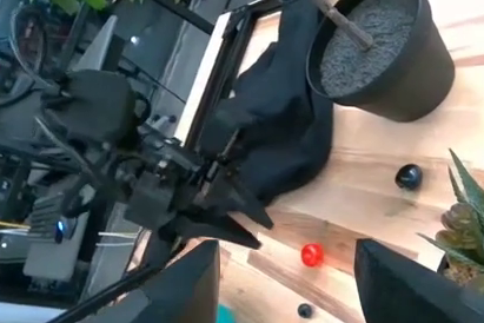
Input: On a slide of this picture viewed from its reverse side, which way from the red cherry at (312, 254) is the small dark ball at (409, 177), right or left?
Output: Left.
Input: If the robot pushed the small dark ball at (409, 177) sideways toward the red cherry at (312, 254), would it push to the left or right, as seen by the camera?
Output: Left.
